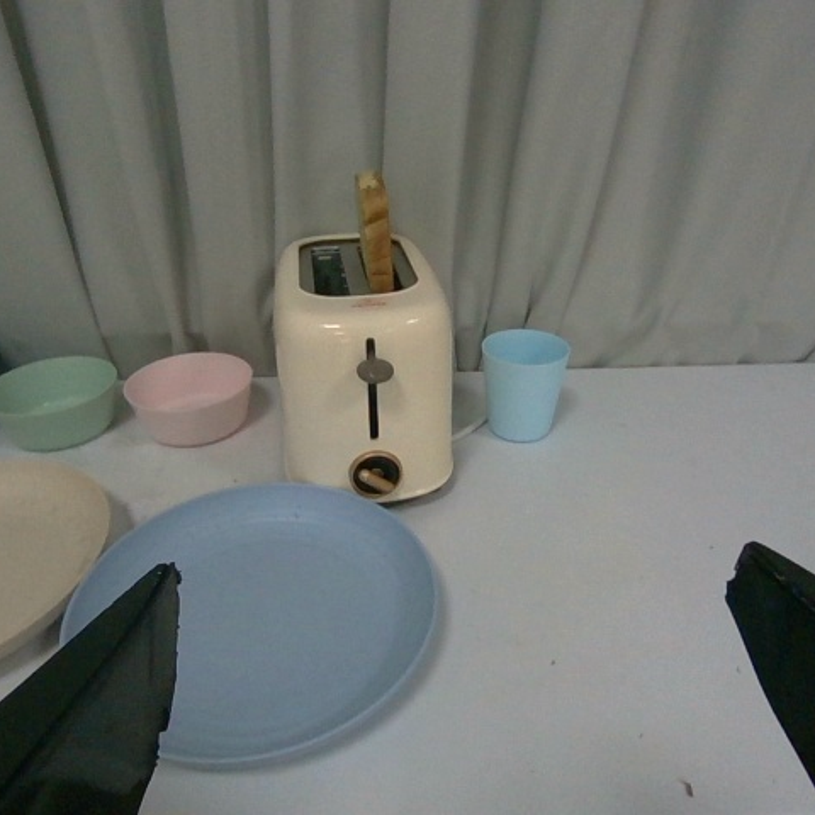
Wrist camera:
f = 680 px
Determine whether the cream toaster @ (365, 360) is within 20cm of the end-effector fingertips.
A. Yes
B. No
B. No
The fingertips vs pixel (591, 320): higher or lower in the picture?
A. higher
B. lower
B. lower
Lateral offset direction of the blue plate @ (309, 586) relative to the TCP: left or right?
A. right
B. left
B. left
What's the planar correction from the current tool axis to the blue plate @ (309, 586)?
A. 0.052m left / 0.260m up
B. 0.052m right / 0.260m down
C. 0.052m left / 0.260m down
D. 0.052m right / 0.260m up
C. 0.052m left / 0.260m down
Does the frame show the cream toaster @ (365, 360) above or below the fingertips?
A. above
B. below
A. above
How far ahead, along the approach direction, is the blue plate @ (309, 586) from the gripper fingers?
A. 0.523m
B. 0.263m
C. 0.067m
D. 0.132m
B. 0.263m
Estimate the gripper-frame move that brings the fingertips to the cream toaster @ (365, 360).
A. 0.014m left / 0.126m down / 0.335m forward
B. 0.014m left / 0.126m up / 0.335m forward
A. 0.014m left / 0.126m down / 0.335m forward
